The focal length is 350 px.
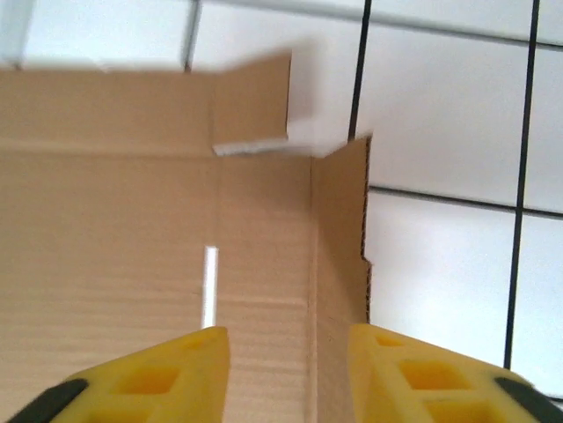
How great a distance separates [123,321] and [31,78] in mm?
146

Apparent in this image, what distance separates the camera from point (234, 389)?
182mm

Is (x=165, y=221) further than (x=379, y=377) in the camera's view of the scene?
Yes

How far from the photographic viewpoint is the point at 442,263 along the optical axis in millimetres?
190

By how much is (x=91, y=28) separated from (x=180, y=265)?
14.5cm

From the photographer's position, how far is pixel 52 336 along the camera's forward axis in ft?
0.602

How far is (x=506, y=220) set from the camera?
7.56 inches

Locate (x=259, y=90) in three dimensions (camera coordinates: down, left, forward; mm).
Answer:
(-70, 13, 196)

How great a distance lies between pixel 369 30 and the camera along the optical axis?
0.200 meters

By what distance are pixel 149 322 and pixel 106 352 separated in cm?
2.8

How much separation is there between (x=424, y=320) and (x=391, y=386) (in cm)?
14.1

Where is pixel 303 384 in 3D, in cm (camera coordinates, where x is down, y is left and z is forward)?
(8.9, -1.2, 18.3)

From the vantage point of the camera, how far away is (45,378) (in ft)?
0.596

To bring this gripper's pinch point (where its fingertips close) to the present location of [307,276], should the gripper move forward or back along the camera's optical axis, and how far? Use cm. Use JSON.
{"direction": "forward", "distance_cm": 9.5}

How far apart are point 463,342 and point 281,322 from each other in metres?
0.099

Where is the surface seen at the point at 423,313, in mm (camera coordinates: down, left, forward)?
(53, -77, 187)

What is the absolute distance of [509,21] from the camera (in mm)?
201

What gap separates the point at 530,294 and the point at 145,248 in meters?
0.212

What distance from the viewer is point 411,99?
197 mm

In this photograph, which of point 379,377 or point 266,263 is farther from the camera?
point 266,263

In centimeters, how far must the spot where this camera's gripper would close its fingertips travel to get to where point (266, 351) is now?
9.9

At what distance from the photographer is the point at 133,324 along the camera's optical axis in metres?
0.184

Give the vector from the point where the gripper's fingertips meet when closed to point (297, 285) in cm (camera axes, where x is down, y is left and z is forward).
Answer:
(0.3, -0.7, 9.4)

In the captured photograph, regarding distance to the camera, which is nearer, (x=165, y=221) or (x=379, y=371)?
(x=379, y=371)

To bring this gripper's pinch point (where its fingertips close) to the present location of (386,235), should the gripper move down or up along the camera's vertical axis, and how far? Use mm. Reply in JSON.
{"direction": "up", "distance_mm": 23}
